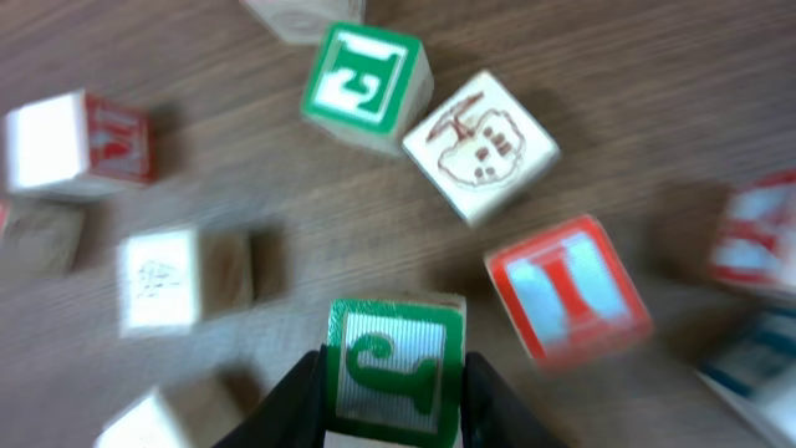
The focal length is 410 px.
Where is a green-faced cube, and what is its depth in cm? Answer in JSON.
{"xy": [396, 336], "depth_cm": 8.3}
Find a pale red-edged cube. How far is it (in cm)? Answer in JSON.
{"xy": [753, 256], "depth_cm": 10.4}
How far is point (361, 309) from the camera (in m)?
0.09
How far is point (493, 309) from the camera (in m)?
0.14
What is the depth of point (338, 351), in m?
0.09
